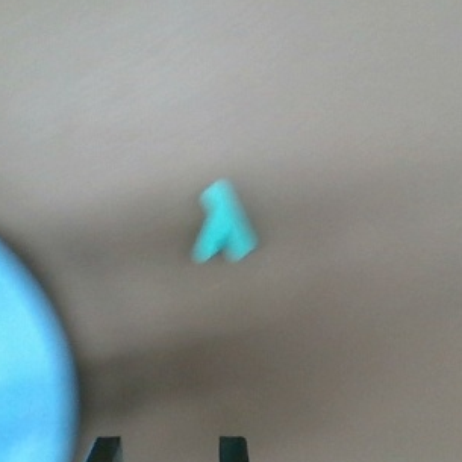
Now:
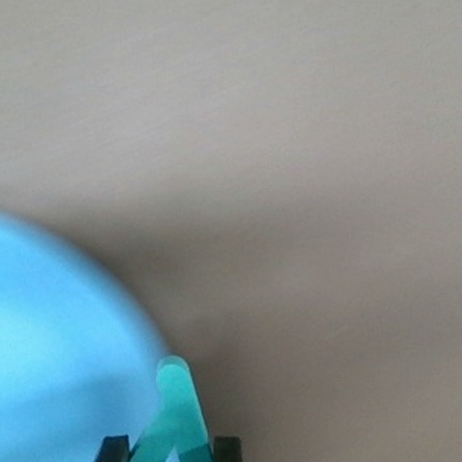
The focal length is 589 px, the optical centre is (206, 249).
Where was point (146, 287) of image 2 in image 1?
[40, 248]
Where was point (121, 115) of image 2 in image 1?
[11, 93]
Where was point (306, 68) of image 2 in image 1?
[181, 46]
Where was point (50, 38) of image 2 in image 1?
out of view
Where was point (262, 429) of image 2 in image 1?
[154, 377]
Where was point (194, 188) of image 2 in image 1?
[81, 158]
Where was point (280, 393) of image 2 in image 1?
[169, 344]
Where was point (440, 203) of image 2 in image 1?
[313, 169]
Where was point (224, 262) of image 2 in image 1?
[112, 225]
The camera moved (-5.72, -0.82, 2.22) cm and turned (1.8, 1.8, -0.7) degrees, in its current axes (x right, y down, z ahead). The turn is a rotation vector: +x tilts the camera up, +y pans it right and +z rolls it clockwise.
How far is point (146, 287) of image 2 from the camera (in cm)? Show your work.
Same point in image 1: (40, 248)
Lens distortion: small
With the camera's turn undone = (40, 248) rotated by (-1.8, -1.8, 0.7) degrees = (20, 264)
Shift in x = 20 − 146 = -126 px
Pixels from centre = 20 − 206 = -186 px
Depth = (focal length × move right − pixels from centre × move ahead) ÷ shift = (589 × (-5.72) − (-186) × 2.22) ÷ (-126) = (-3369.08 − (-412.92)) ÷ (-126) = -2956.16 ÷ (-126) = 23.5 cm
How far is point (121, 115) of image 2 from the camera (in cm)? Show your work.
Same point in image 1: (11, 93)
Lens distortion: small
With the camera's turn undone = (11, 93) rotated by (-1.8, -1.8, 0.7) degrees = (-6, 109)
Shift in x = -6 − 121 = -127 px
Pixels from centre = -6 − 206 = -212 px
Depth = (focal length × move right − pixels from centre × move ahead) ÷ shift = (589 × (-5.72) − (-212) × 2.22) ÷ (-127) = (-3369.08 − (-470.64)) ÷ (-127) = -2898.44 ÷ (-127) = 22.8 cm
